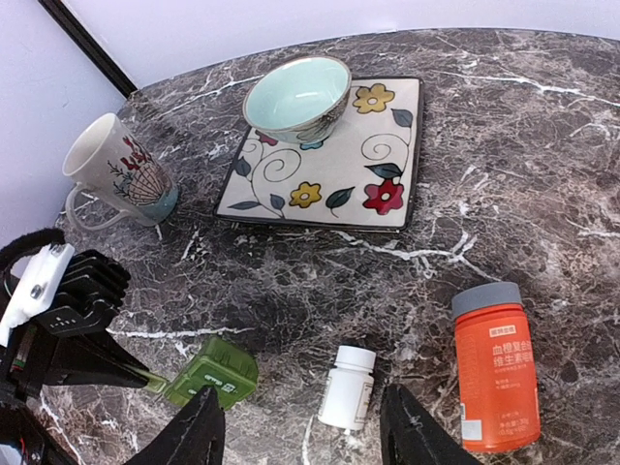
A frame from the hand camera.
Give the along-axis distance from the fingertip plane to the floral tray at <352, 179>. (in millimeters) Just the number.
250
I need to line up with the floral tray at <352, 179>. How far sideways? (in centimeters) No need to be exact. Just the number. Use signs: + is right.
5
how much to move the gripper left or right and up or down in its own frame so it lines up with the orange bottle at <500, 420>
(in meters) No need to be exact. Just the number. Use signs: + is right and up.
(0.12, -0.08)
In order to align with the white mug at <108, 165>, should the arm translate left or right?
left
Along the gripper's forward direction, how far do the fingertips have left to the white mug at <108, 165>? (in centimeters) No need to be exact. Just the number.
25
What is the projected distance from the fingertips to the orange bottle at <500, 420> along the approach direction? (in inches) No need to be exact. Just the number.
1
